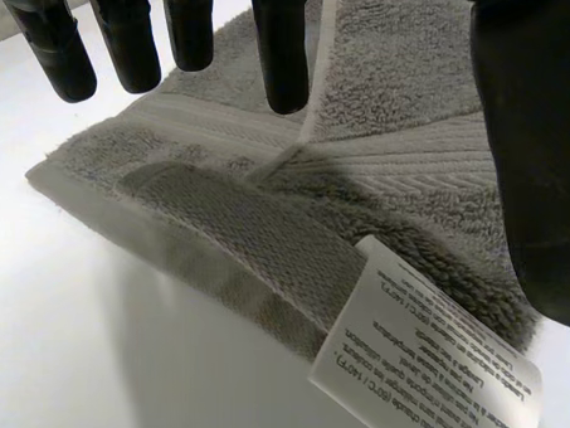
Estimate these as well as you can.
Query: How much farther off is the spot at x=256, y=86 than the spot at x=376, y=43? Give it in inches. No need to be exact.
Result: 3 in
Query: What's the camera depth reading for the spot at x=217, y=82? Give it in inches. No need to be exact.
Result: 13 in
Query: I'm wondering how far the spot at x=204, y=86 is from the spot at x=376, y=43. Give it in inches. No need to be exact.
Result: 5 in
